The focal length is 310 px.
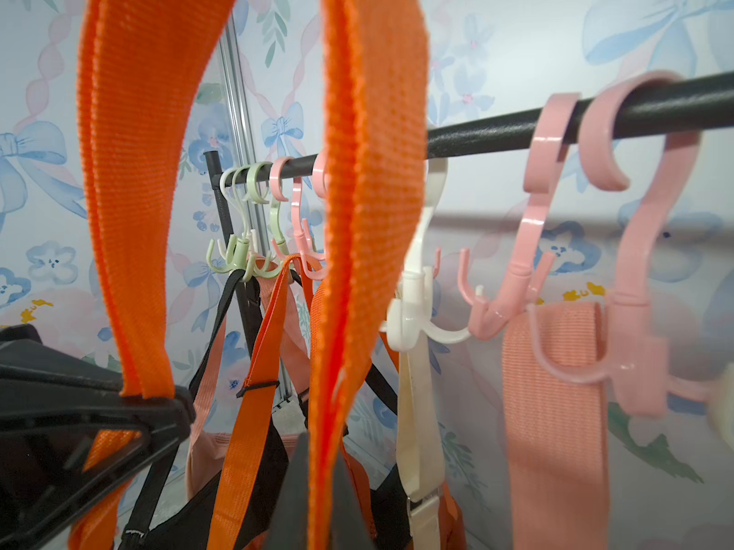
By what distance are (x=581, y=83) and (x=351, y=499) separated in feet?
1.31

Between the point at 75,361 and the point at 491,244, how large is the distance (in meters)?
0.42

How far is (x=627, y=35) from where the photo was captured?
30.6cm

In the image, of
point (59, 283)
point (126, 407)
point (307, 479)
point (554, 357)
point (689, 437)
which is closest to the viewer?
point (307, 479)

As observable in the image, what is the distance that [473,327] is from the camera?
0.18m

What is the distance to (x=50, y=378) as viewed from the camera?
0.09 m

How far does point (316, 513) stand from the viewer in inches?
2.47

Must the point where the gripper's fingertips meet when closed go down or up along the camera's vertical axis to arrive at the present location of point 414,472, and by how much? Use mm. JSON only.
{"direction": "down", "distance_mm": 96}

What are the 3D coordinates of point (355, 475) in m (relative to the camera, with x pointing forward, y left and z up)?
(0.404, 0.018, -0.246)

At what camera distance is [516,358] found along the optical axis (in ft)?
0.59

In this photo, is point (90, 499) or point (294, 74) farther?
point (294, 74)

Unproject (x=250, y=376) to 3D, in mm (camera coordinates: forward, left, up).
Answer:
(298, 119, -96)

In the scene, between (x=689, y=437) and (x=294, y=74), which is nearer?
(x=689, y=437)

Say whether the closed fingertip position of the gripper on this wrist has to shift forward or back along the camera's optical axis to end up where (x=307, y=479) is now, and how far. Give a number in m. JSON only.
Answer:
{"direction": "back", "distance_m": 0.023}

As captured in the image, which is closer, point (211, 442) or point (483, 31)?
point (483, 31)

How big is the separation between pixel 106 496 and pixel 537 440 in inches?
8.09

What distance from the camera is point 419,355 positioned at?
23.9cm

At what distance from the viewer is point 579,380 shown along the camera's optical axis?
0.16 meters

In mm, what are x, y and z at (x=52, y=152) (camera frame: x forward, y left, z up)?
(433, 514, 187)

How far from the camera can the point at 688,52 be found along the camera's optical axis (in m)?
0.29

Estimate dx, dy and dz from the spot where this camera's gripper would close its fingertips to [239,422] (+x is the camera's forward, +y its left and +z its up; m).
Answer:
(0.209, 0.120, -0.092)

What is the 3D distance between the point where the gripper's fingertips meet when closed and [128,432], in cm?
7.5

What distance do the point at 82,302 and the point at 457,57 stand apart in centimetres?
69.9

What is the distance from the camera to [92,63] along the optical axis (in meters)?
0.06

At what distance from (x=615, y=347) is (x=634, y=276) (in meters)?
0.03

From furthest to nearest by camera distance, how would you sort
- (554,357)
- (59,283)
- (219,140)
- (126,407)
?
(219,140) → (59,283) → (554,357) → (126,407)

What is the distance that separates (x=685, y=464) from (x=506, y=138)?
394 millimetres
